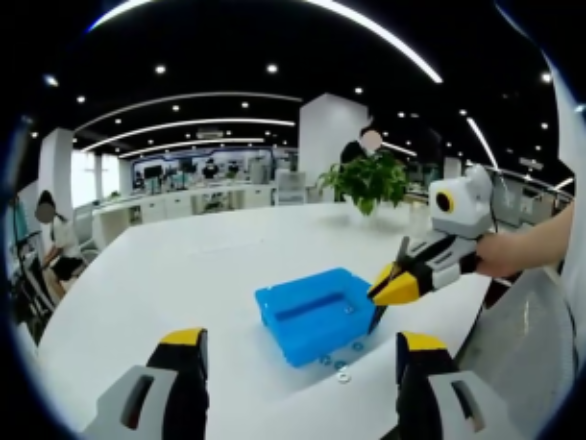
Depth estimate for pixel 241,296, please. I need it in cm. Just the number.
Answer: 34.0
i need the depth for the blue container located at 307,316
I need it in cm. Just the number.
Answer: 29.2
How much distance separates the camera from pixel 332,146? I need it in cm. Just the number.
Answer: 297.5
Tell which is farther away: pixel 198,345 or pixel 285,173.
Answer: pixel 285,173
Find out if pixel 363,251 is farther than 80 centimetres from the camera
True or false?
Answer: False.
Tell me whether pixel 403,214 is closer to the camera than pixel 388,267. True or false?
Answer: False.
